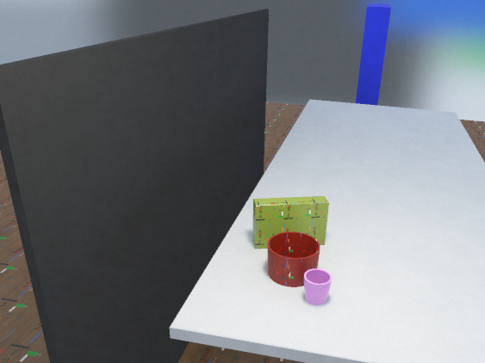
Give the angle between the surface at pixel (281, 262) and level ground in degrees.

88 deg

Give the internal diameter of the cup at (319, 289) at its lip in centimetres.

4.9 centimetres

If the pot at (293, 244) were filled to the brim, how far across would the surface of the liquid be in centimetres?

10.8 centimetres

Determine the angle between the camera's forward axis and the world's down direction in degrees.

67 deg

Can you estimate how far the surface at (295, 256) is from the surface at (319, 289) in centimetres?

18.0 centimetres

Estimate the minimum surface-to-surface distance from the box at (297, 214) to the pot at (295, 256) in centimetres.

5.2 centimetres

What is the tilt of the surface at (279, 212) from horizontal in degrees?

90 deg

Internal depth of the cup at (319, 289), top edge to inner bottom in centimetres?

5.4 centimetres

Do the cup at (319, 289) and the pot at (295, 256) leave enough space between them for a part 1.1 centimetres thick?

Yes

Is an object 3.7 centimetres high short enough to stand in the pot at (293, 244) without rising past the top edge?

Yes

